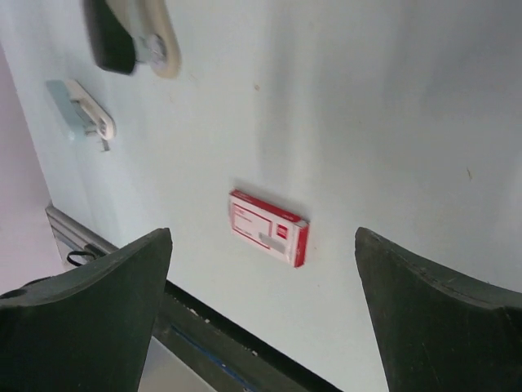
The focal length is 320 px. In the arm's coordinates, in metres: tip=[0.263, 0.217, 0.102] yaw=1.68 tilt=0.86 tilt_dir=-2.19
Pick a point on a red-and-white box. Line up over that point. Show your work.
Red-and-white box: at (272, 229)
Where the gripper would land: (342, 192)
Gap right in the picture ≈ -0.050 m
Gap up in the picture ≈ -0.039 m
Picture right, in the arm's axes = (cos(yaw), sin(yaw)) = (cos(1.68), sin(1.68)) = (-0.109, 0.994)
Picture up, in the arm's axes = (-sin(yaw), cos(yaw)) = (-0.994, -0.109)
Move = gap right * picture right + gap up * picture up = -0.050 * (-0.109, 0.994) + (-0.039) * (-0.994, -0.109) = (0.044, -0.045) m
Goal = tip + move = (0.263, 0.217) + (0.044, -0.045) = (0.307, 0.172) m
Distance to move = sqrt(0.044^2 + (-0.045)^2) = 0.063 m
Lined up to begin with (within 0.02 m)? 0.063 >= 0.02, so no
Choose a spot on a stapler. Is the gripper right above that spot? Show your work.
Stapler: at (131, 32)
Where the gripper would land: (342, 192)
Gap right in the picture ≈ -0.164 m
Gap up in the picture ≈ 0.102 m
Picture right, in the arm's axes = (cos(yaw), sin(yaw)) = (cos(1.68), sin(1.68)) = (-0.109, 0.994)
Picture up, in the arm's axes = (-sin(yaw), cos(yaw)) = (-0.994, -0.109)
Move = gap right * picture right + gap up * picture up = -0.164 * (-0.109, 0.994) + 0.102 * (-0.994, -0.109) = (-0.084, -0.174) m
Goal = tip + move = (0.263, 0.217) + (-0.084, -0.174) = (0.179, 0.043) m
Distance to move = sqrt((-0.084)^2 + (-0.174)^2) = 0.193 m
Lined up (within 0.02 m)? 0.193 >= 0.02, so no
